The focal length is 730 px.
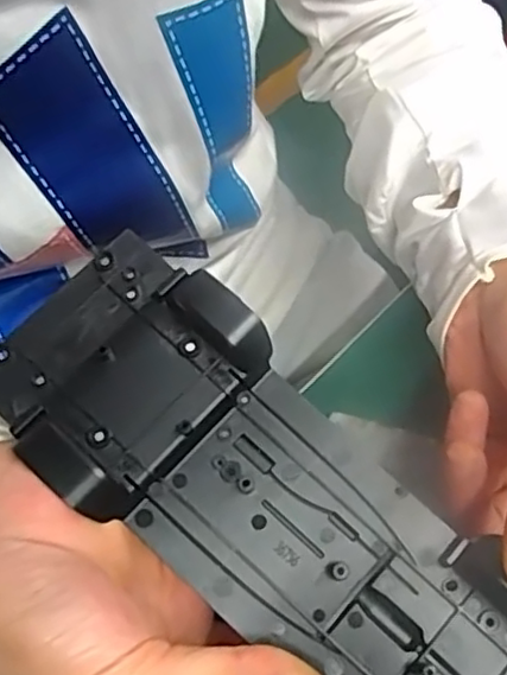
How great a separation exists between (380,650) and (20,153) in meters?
0.206

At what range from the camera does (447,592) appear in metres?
0.217

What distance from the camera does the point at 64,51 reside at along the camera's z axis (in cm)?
25.8

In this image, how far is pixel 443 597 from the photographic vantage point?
0.216m

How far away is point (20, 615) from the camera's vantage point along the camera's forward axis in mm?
189

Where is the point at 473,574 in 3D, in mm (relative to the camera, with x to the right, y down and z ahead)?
(68, 74, 217)

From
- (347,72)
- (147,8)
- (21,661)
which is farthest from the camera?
(347,72)

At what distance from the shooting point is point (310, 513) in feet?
0.740

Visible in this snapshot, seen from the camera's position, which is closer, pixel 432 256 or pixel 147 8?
pixel 147 8

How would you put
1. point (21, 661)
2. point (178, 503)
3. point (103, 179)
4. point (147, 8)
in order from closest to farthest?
1. point (21, 661)
2. point (178, 503)
3. point (147, 8)
4. point (103, 179)

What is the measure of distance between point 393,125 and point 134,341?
0.166 m

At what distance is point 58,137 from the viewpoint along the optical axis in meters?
0.272

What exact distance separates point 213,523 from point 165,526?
0.048 feet

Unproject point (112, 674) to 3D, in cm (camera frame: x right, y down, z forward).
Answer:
(-3.7, 8.8, 18.8)

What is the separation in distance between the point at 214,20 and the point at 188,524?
0.175 m

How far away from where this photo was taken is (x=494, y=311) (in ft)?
0.816

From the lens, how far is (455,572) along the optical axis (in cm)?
21.7

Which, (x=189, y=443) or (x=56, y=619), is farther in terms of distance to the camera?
(x=189, y=443)

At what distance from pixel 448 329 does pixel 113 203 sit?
0.138m

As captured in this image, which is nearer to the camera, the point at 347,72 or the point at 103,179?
the point at 103,179

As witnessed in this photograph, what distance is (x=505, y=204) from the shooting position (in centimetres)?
27.0

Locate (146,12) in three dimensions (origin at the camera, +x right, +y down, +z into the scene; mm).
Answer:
(-35, -109, 259)

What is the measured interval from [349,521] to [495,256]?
106 mm
